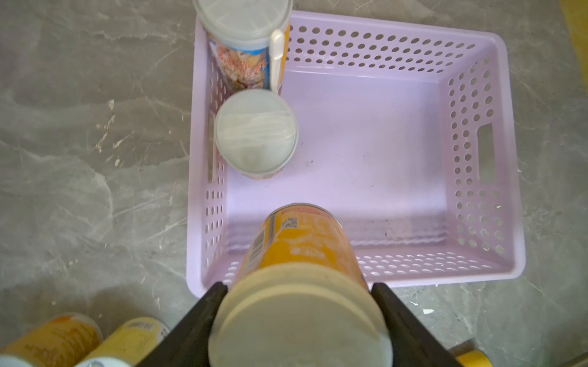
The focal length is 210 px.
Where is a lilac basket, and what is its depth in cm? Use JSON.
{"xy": [397, 93], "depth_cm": 30.2}
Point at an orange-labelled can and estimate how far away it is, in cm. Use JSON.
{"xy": [301, 235], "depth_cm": 9.2}
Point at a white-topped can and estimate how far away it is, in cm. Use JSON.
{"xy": [256, 125], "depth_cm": 18.4}
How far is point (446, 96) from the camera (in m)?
0.30
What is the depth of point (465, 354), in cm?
28.0
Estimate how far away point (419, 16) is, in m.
0.32
